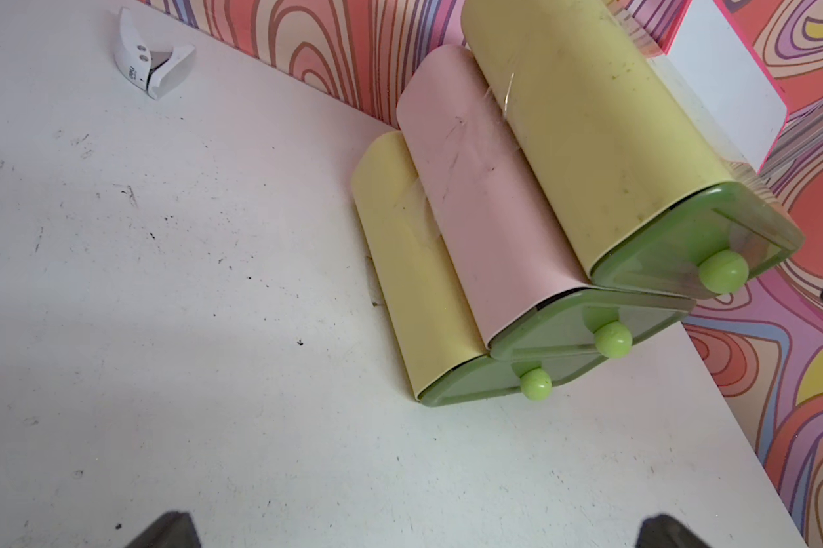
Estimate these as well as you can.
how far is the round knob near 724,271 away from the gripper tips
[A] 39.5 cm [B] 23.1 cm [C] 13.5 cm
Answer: [B] 23.1 cm
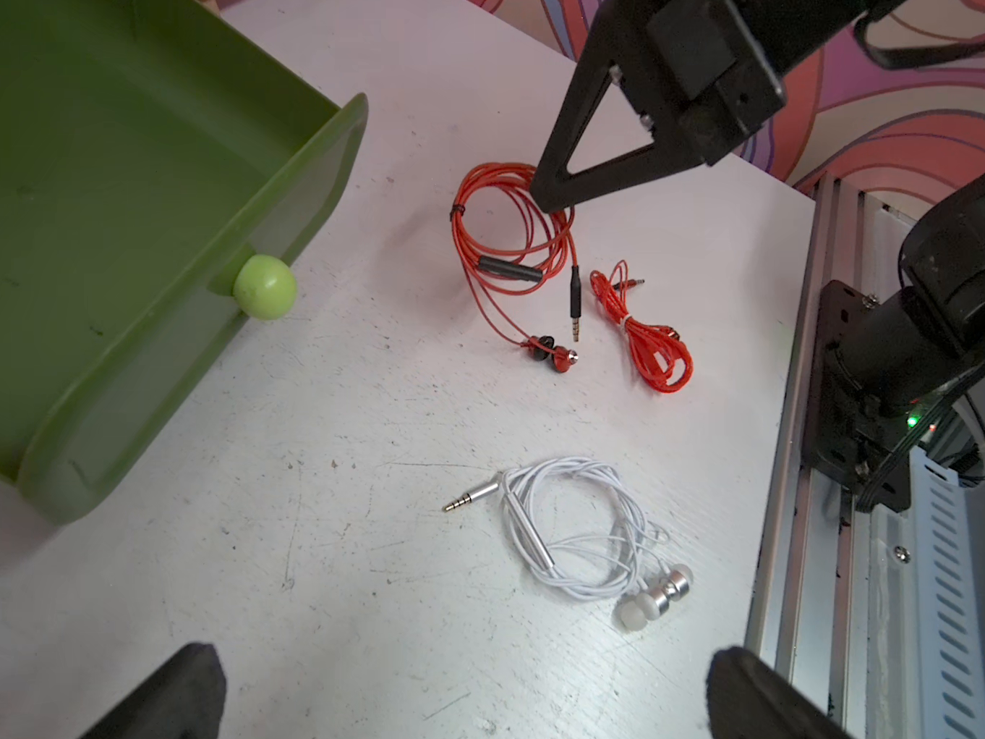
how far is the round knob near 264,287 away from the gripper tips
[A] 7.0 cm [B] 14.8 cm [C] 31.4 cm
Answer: [B] 14.8 cm
